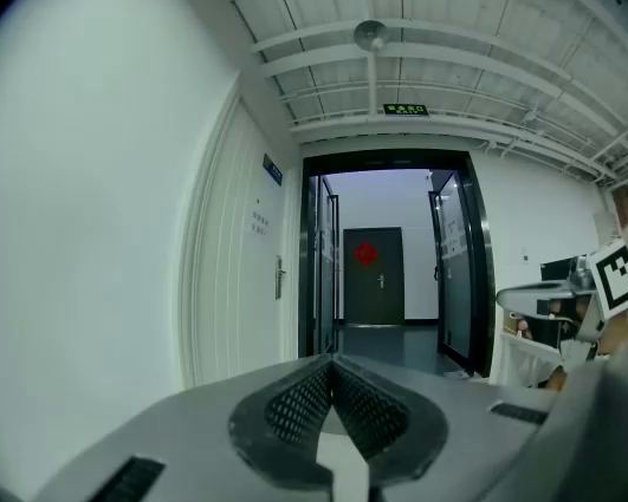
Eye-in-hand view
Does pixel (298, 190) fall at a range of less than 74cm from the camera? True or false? false
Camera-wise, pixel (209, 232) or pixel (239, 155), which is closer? pixel (209, 232)
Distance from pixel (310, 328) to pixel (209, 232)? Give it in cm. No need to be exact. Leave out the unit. 111
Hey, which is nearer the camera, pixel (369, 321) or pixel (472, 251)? pixel (472, 251)
